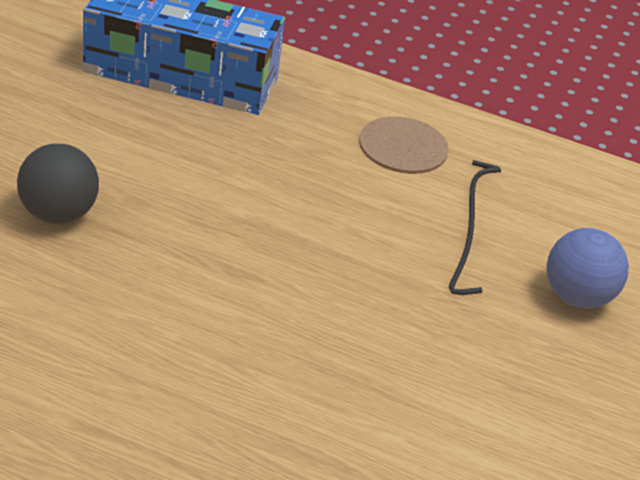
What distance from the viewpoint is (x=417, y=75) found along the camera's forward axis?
2567 mm

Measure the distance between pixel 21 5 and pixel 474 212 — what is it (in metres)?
0.529

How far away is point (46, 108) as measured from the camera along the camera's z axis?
1.155m

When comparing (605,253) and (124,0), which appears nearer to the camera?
(605,253)

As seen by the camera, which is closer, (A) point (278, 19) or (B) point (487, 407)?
(B) point (487, 407)

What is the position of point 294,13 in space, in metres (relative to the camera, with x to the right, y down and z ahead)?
(-0.056, -0.494, 2.695)

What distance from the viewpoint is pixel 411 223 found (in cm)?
109.3

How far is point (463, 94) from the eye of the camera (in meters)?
2.535

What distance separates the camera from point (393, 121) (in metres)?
1.202

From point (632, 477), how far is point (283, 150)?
443 millimetres

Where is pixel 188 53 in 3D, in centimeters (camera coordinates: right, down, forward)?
(-12.4, -17.5, 116.3)

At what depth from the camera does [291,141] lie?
1.163 meters

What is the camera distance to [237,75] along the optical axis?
45.86 inches

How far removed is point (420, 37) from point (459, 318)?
1753 mm

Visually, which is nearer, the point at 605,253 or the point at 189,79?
the point at 605,253

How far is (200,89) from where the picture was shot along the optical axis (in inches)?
46.65

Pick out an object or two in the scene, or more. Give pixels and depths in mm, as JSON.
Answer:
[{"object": "ball", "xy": [57, 183], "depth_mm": 989}]

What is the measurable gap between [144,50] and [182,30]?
0.151 ft
